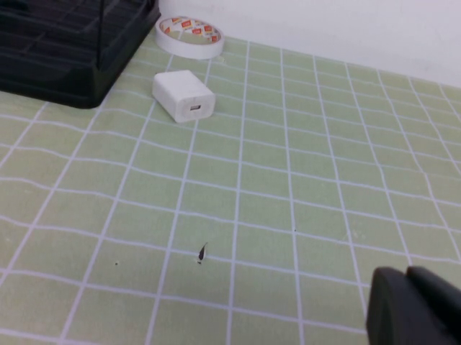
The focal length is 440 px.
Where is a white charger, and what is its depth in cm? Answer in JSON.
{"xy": [178, 90], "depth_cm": 45.4}
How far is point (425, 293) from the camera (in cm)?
9.8
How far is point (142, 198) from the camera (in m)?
0.359
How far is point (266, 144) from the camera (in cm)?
46.1
